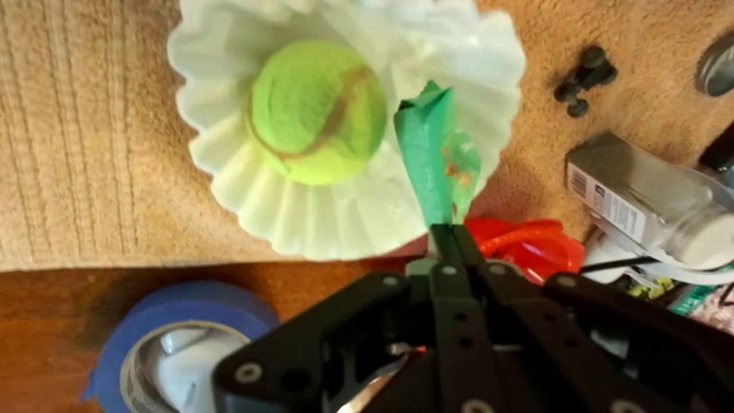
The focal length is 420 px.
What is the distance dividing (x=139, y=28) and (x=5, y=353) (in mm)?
213

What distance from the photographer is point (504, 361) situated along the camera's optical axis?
0.300 feet

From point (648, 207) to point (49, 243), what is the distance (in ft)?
1.12

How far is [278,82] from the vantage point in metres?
0.17

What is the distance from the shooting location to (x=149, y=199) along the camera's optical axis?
21.7 cm

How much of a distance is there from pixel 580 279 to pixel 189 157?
0.594 ft

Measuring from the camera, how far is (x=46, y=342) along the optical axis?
25.4 cm

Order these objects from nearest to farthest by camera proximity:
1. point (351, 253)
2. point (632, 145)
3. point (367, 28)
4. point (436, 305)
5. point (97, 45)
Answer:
point (436, 305)
point (97, 45)
point (367, 28)
point (351, 253)
point (632, 145)

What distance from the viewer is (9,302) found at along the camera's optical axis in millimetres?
231

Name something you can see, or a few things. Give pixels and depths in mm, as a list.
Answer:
- blue tape roll (190, 310): 238 mm
- white plate (320, 223): 222 mm
- yellow-green ball (317, 115): 166 mm

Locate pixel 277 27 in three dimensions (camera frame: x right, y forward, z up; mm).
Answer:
(-40, 182, 78)

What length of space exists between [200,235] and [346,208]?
8.5 centimetres

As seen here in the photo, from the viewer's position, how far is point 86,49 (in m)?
0.17

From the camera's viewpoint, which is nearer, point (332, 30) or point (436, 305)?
point (436, 305)

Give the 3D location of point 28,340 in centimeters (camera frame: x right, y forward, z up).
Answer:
(-20.2, 24.9, -7.8)

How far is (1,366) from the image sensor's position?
0.25m

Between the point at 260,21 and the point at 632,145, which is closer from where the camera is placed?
the point at 260,21

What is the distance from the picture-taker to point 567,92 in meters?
0.26
